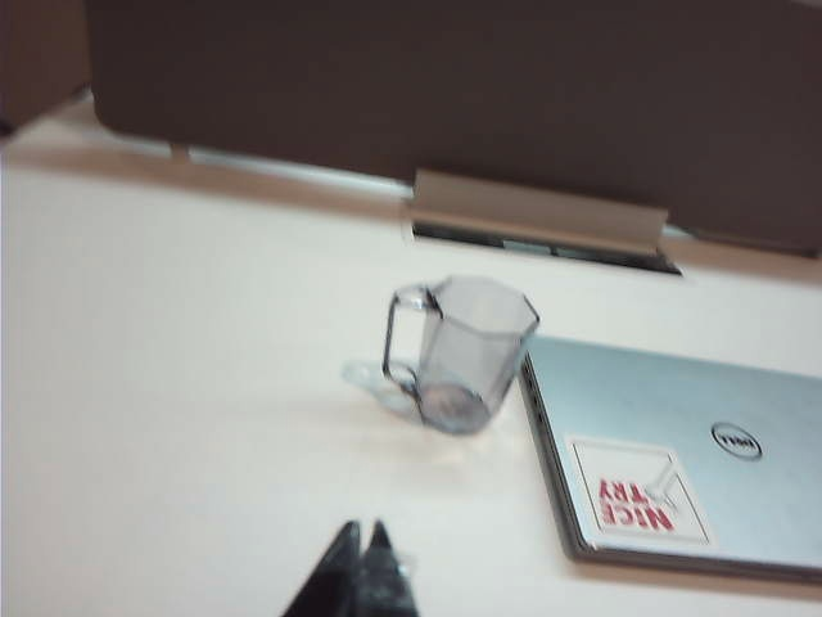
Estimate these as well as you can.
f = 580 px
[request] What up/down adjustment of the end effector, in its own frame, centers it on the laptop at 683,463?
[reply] Down 23.9 cm
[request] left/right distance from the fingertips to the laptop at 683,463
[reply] Right 20.6 cm
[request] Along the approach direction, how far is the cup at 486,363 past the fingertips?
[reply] 27.1 cm
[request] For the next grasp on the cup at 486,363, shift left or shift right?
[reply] Right
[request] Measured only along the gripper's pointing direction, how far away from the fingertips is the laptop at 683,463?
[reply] 27.1 cm
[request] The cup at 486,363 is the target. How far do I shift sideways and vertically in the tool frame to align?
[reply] Right 5.1 cm; down 14.8 cm
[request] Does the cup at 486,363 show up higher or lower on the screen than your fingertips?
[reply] Higher
